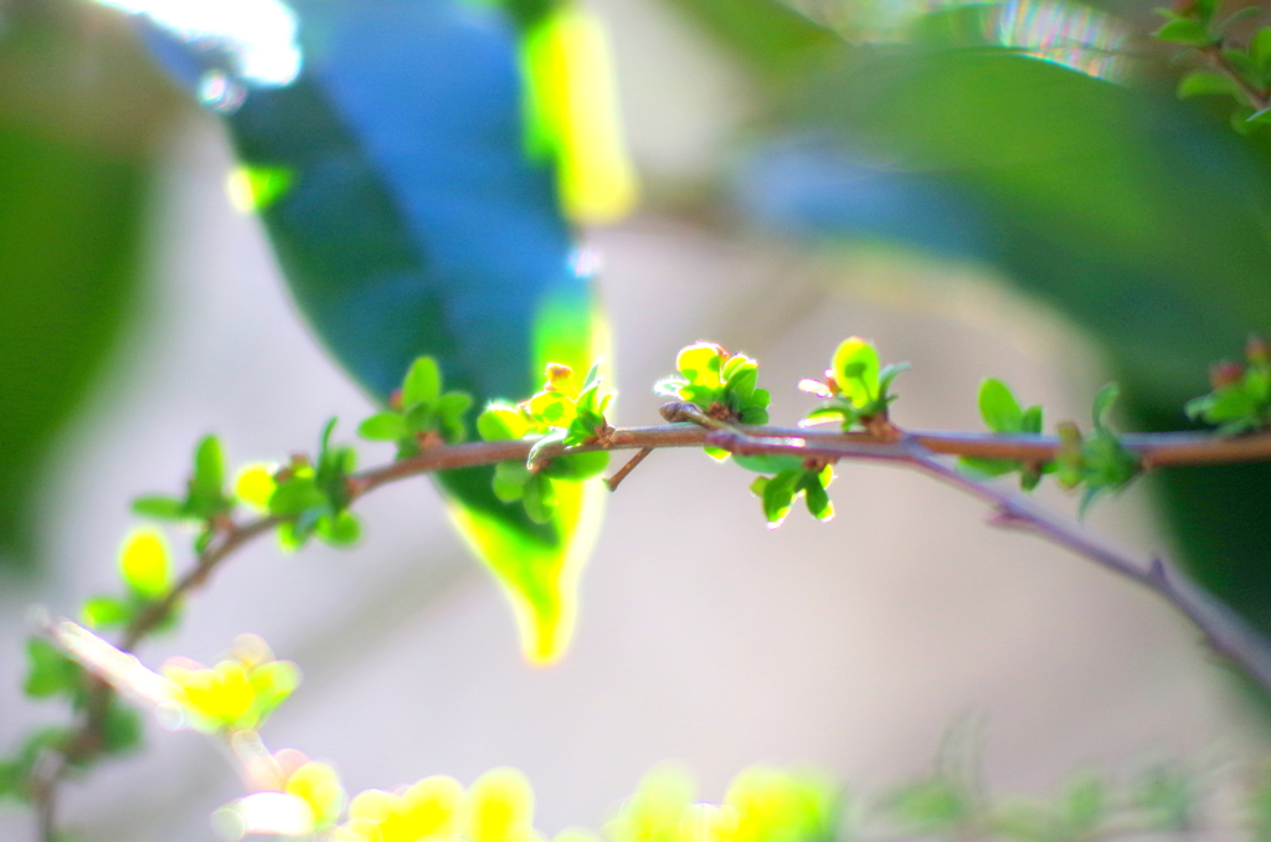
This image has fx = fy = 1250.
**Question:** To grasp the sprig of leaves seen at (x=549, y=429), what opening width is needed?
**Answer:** 1.7 cm

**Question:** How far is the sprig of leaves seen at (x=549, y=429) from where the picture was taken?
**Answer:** 16.0 cm

